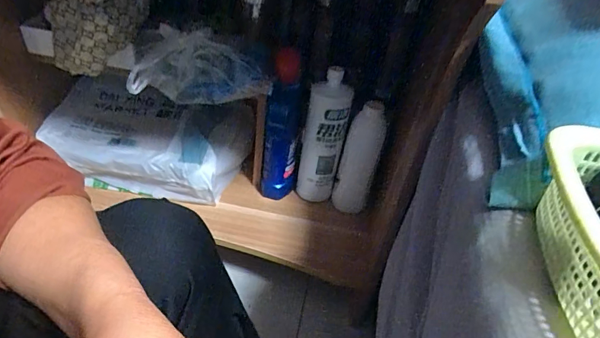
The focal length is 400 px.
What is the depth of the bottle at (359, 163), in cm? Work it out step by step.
Edges: (377, 100), (344, 213)
Real size: about 21.9 cm
Size in pixels = sqrt((377 - 344)^2 + (213 - 100)^2) = 118 px
Distance = focal length * real size / size in pixels = 400 * 21.9 / 118 = 74.2 cm
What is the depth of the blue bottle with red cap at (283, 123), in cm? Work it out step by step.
Edges: (289, 47), (275, 199)
Real size: about 28.9 cm
Size in pixels = sqrt((289 - 275)^2 + (199 - 47)^2) = 153 px
Distance = focal length * real size / size in pixels = 400 * 28.9 / 153 = 75.6 cm
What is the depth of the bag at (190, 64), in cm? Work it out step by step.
Edges: (128, 73), (271, 86)
Real size: about 23.6 cm
Size in pixels = sqrt((271 - 128)^2 + (86 - 73)^2) = 144 px
Distance = focal length * real size / size in pixels = 400 * 23.6 / 144 = 65.6 cm
